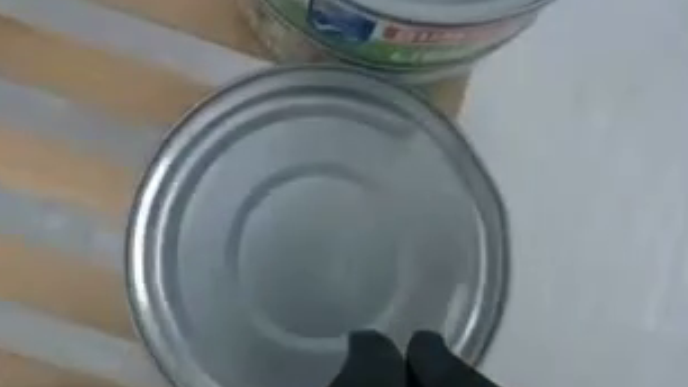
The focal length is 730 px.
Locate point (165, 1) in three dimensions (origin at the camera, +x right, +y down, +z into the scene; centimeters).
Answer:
(-4.8, -5.1, 19.7)

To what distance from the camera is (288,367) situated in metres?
0.13

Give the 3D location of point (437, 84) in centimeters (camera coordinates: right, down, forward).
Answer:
(2.4, -2.8, 19.5)

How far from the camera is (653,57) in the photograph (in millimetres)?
402

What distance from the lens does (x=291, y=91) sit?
13.4 cm

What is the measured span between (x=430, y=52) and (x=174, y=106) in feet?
0.24

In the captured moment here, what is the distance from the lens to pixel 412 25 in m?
0.14

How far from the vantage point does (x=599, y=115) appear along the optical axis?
39.4cm

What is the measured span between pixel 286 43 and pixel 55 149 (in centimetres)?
6.7

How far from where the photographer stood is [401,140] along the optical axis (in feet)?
0.44

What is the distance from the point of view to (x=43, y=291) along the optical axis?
7.25 inches

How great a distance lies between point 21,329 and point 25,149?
0.154ft

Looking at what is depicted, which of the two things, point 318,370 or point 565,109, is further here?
point 565,109

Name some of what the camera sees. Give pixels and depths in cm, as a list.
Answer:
- lone silver-topped tin [318, 250]: 13.1 cm

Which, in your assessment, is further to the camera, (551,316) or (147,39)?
(551,316)

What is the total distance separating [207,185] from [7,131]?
0.283 feet

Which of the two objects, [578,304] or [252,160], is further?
[578,304]

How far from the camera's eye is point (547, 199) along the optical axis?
1.260ft
